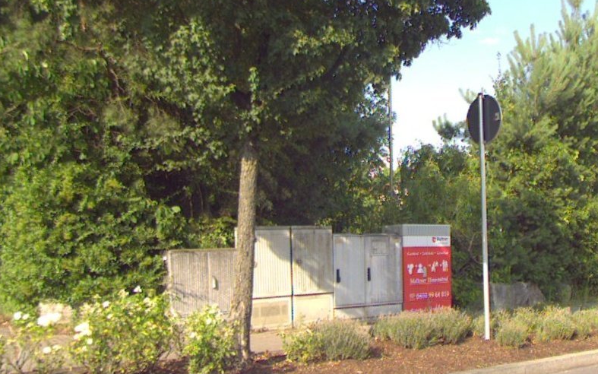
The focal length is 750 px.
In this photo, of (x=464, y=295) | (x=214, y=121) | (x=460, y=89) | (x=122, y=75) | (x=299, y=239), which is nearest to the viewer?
(x=214, y=121)

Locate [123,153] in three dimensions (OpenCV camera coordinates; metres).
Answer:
(-2.23, -0.40, 9.75)

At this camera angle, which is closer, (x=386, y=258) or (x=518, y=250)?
(x=386, y=258)

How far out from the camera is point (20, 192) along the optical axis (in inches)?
380

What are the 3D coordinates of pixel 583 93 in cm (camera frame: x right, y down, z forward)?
(598, -188, 1578)

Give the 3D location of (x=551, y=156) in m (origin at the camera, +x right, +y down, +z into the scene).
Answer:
(4.99, -0.58, 14.79)

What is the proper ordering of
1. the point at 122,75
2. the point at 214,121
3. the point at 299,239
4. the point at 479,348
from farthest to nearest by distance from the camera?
the point at 299,239 → the point at 122,75 → the point at 479,348 → the point at 214,121

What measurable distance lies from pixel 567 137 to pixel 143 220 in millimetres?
9803

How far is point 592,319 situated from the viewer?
10280mm

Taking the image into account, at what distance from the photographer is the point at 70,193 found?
9.44 meters

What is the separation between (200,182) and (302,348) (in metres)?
4.05

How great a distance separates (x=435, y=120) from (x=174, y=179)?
23.9 ft

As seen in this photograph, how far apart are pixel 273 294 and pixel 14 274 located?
343 centimetres

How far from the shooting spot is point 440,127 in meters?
17.1

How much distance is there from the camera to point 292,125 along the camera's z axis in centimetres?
729

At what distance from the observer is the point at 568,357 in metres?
8.54

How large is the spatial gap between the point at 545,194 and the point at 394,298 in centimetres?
479

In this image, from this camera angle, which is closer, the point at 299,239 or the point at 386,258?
the point at 299,239

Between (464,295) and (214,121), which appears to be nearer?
(214,121)

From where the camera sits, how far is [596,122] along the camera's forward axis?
16450 mm

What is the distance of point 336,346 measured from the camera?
770cm

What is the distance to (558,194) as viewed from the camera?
15275 millimetres

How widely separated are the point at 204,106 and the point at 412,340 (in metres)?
3.68
